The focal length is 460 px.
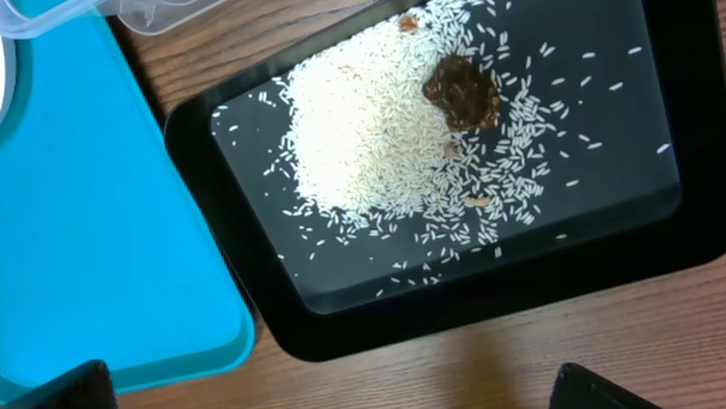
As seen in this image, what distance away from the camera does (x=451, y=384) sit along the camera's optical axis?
345 millimetres

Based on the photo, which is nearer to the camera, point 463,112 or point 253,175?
point 463,112

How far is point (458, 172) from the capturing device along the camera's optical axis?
28.2 cm

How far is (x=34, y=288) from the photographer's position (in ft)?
1.175

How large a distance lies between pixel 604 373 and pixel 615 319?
4.5cm

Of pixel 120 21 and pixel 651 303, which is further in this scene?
pixel 651 303

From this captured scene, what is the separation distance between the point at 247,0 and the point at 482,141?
15.9cm

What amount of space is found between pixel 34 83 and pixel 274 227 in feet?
0.614

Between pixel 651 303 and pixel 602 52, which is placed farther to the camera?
pixel 651 303

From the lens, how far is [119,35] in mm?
277

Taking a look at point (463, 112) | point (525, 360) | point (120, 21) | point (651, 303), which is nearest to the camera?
point (463, 112)

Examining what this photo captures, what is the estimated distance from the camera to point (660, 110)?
0.851 feet

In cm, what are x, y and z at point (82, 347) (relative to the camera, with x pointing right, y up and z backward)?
(-24.5, -12.5, -37.7)

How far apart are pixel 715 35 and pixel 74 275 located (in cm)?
43.1

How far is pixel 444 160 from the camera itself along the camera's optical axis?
280mm

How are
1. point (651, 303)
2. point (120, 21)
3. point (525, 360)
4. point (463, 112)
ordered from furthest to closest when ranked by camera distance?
point (525, 360), point (651, 303), point (120, 21), point (463, 112)

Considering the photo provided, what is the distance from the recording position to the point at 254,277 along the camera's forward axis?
0.301 meters

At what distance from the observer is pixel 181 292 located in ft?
1.121

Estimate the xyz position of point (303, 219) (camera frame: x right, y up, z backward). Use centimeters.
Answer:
(-4.0, -1.0, -30.6)

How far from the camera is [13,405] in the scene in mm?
67

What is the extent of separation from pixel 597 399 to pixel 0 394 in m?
0.516

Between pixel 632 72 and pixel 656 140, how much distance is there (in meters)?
0.041

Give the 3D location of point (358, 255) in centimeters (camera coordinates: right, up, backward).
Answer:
(-0.3, -3.5, -31.2)
